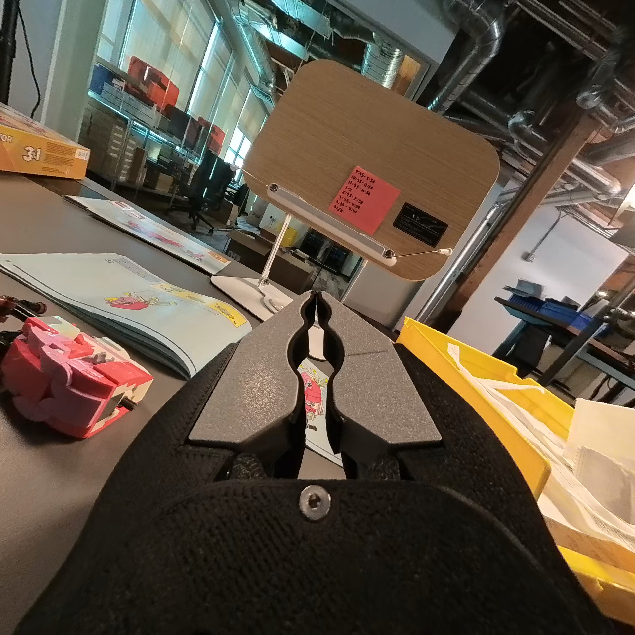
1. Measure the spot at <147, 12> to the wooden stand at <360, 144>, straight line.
4860 millimeters.
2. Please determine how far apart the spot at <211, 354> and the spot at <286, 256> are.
2964 millimeters.
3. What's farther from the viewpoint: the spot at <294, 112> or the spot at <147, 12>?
The spot at <147, 12>.
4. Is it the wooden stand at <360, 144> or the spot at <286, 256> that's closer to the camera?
The wooden stand at <360, 144>.
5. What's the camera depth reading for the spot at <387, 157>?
394 millimeters.
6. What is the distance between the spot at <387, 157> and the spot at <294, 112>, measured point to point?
157 millimeters.
